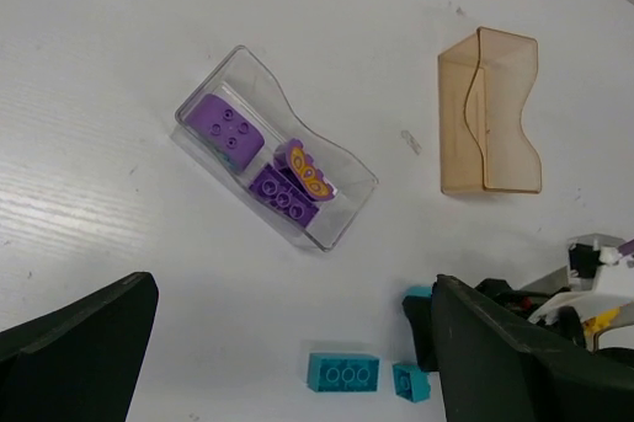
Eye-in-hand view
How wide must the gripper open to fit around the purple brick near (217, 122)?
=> 3.5 centimetres
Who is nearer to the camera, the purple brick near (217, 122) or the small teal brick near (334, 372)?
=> the purple brick
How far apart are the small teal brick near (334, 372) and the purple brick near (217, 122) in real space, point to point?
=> 24.2 centimetres
